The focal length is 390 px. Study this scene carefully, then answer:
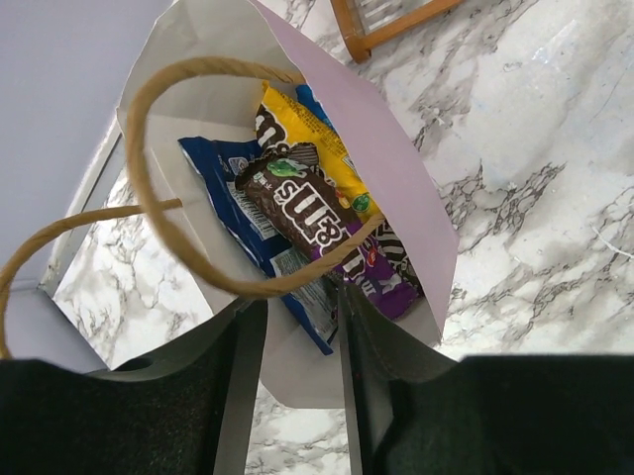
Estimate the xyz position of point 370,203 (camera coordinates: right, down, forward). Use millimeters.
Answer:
(31, -24, 237)

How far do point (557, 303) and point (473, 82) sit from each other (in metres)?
0.186

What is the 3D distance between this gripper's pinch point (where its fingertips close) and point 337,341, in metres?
0.070

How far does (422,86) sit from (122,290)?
0.424 m

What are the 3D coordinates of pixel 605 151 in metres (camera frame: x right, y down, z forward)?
(0.204, -0.065, 0.275)

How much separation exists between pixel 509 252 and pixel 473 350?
0.305 feet

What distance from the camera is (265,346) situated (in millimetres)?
180

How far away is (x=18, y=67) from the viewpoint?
0.329 meters

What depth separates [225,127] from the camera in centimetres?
23.8

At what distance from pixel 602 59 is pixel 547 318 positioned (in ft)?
0.635

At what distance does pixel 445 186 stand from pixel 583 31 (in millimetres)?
139

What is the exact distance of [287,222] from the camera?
0.217 m

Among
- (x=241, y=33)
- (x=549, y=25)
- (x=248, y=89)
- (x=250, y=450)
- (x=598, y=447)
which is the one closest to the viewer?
(x=598, y=447)

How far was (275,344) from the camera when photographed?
186 millimetres

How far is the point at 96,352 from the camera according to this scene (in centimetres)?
56.3

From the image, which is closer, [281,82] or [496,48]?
[281,82]

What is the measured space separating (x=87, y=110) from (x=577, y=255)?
0.486 metres

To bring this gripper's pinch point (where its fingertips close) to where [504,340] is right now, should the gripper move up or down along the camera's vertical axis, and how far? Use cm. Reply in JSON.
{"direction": "down", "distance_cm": 6.5}

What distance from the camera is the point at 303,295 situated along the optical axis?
20.9 cm

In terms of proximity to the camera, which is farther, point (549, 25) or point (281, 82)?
point (549, 25)

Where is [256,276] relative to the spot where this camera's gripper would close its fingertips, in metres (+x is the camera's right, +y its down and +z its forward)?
(-0.027, -0.001, 0.056)

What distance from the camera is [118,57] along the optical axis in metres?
0.390

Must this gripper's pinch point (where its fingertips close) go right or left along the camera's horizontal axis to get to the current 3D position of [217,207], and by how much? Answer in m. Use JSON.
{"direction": "left", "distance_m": 0.046}

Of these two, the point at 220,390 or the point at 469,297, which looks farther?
the point at 469,297

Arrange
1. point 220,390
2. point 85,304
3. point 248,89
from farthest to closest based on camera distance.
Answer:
point 85,304, point 248,89, point 220,390

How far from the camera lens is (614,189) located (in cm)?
27.7

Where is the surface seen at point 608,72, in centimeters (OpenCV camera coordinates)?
(19.9, -11.7, 26.5)
